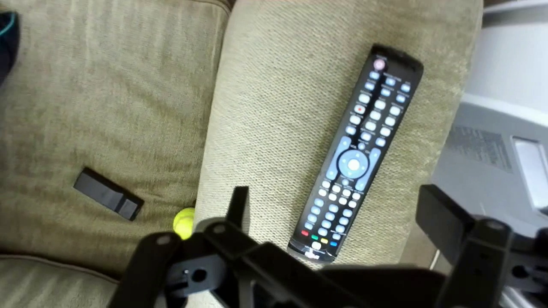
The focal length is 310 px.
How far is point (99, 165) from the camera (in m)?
0.602
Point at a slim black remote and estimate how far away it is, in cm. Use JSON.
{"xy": [357, 154], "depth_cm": 28.0}
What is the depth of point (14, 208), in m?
0.622
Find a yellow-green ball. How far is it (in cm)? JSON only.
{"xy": [182, 221], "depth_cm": 60.9}
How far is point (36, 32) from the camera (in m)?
0.554
